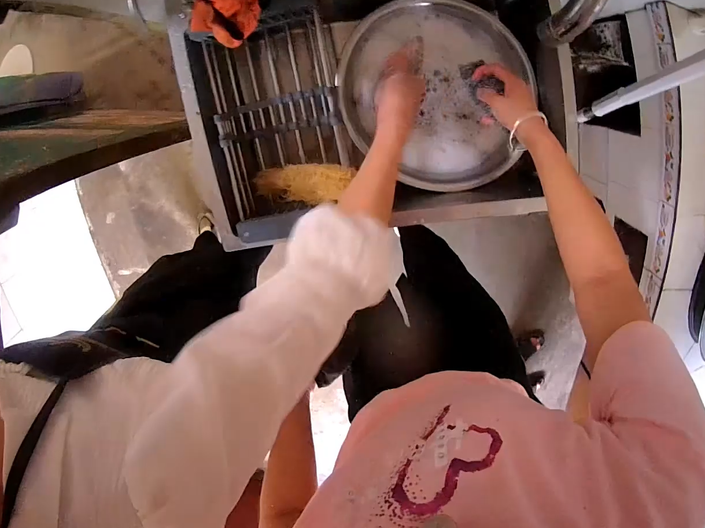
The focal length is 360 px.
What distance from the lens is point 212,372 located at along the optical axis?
222 mm

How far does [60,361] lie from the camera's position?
237mm

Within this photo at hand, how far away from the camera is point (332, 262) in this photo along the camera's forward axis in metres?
0.311

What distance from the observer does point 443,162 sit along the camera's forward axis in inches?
23.77

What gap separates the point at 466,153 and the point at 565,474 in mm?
551

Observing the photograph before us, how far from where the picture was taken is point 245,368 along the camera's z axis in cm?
23.2

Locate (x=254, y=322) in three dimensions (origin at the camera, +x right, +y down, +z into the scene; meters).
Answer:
(-0.078, 0.046, 0.275)

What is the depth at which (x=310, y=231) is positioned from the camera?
327 millimetres

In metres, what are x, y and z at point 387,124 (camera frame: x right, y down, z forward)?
(0.043, -0.165, 0.399)

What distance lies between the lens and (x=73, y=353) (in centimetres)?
25.9

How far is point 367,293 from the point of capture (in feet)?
1.083

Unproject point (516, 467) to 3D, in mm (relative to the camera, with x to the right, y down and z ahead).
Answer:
(113, 135, 193)

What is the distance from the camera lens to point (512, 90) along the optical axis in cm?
40.8
